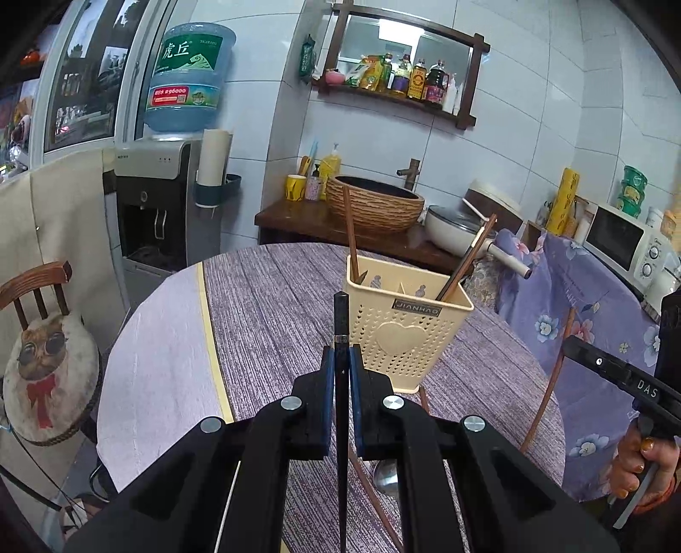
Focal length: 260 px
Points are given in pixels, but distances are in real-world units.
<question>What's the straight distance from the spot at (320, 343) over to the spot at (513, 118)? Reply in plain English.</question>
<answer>Roughly 138.6 cm.</answer>
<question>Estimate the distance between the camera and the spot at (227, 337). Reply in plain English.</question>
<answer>Roughly 34.6 cm from the viewpoint.</answer>
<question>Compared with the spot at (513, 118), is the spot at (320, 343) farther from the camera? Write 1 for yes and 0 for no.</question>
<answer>0</answer>
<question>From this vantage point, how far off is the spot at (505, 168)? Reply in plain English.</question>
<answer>I'd say 103.5 cm.</answer>
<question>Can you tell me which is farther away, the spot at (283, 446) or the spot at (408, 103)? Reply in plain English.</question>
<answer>The spot at (408, 103) is deeper.</answer>
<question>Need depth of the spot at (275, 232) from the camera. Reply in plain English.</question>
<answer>Roughly 92.0 cm from the viewpoint.</answer>
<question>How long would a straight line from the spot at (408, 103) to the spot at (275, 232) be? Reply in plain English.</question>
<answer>Looks like 79.9 cm.</answer>
